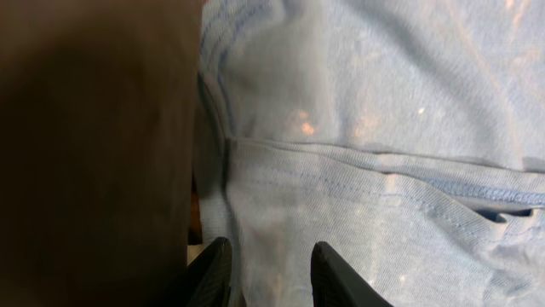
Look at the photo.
| jaw tip to the gray garment at 343,80 distance | 72 millimeters |
